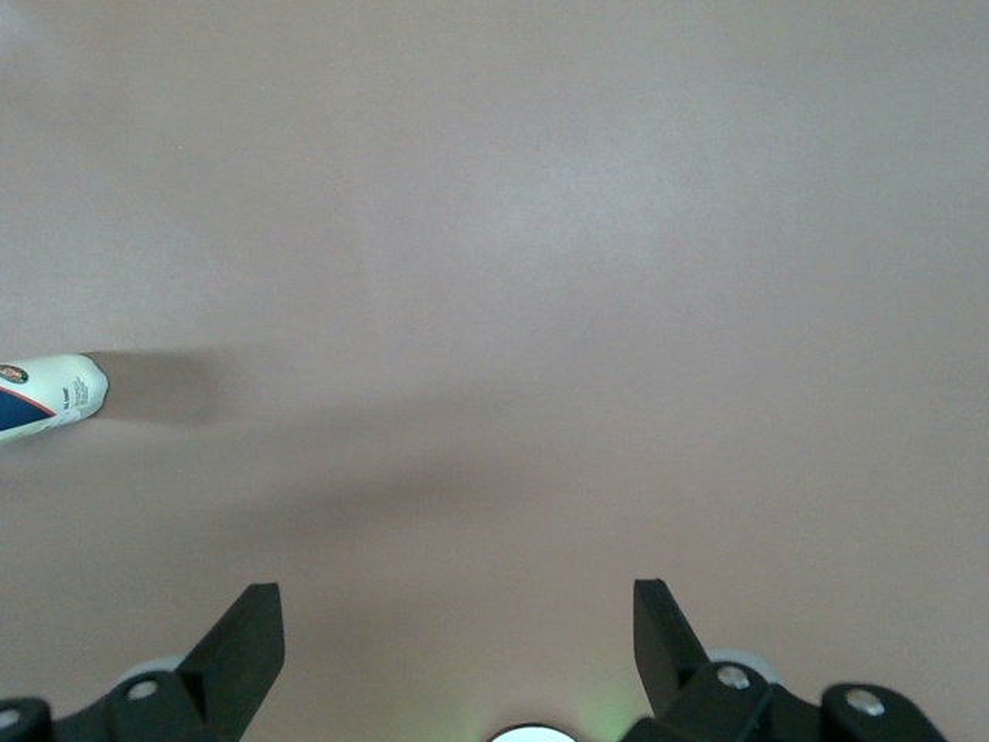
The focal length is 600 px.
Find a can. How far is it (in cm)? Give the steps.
Pixel: (56, 390)
Edges: (47, 358), (55, 425)
Apparent span = √((55 − 47)² + (425 − 358)²) = 67 px
True span ≈ 6.7 cm
Distance = focal length × true span ÷ apparent span = 600 × 6.7 ÷ 67 = 60.0 cm
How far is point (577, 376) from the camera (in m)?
0.651
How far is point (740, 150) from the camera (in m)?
0.615
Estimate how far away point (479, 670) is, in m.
0.705
